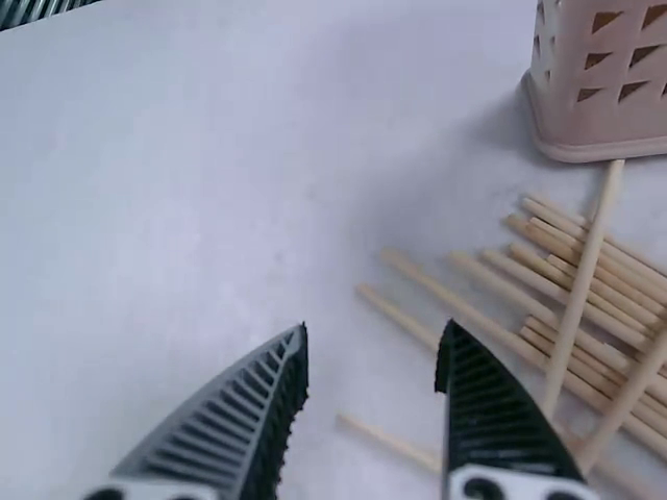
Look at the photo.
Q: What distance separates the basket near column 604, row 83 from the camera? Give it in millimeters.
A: Close to 180 millimeters.
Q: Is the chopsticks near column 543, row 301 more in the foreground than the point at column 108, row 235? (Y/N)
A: Y
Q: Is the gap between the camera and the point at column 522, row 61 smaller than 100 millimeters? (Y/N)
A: N
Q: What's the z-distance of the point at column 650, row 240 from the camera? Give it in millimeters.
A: 192 millimeters, roughly.
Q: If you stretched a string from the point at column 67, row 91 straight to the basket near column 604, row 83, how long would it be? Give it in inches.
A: About 13.5 inches apart.
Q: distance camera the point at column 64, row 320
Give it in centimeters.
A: 24.4 centimeters or so.
